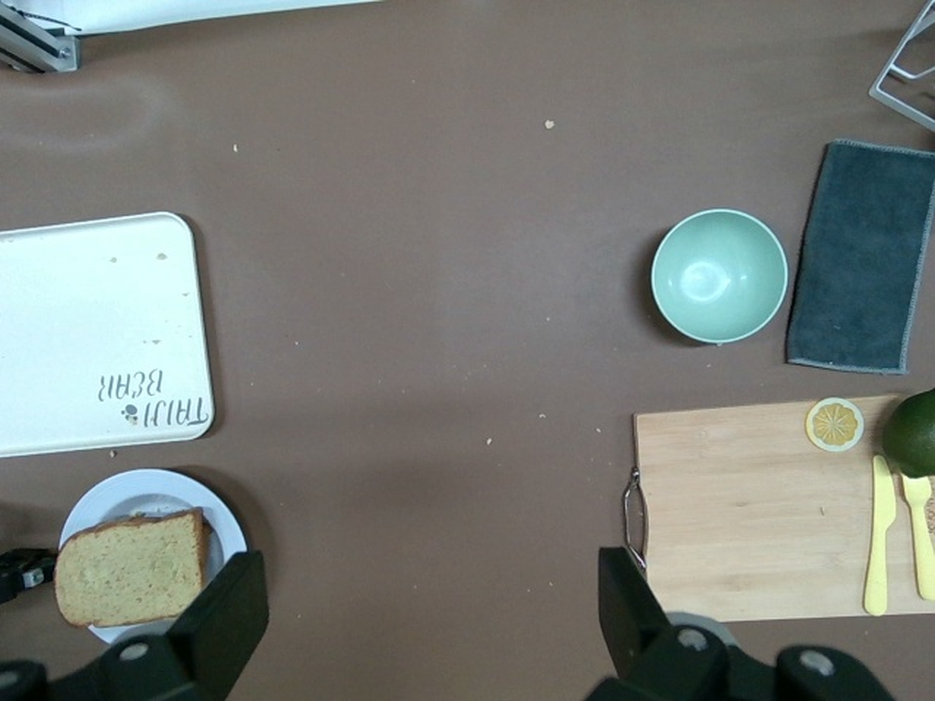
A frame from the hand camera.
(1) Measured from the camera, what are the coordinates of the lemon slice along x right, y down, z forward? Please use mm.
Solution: [387, 75, 599]
